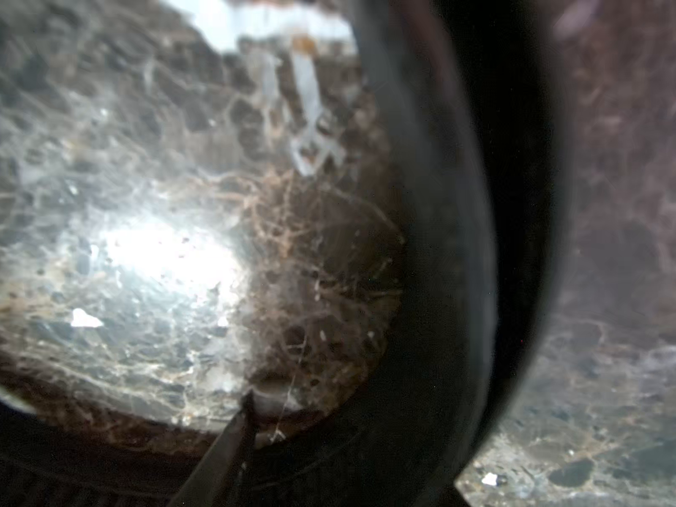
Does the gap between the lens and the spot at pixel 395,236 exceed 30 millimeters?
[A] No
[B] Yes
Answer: [B] Yes
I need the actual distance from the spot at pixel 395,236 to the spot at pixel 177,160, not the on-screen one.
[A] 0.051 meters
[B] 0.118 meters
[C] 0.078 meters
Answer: [A] 0.051 meters
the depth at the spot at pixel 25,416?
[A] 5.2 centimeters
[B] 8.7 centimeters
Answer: [B] 8.7 centimeters
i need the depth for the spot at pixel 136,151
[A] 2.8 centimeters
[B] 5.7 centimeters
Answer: [B] 5.7 centimeters
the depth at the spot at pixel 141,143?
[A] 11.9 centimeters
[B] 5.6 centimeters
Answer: [B] 5.6 centimeters
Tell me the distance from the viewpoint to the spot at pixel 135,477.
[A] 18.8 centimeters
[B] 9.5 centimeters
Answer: [B] 9.5 centimeters
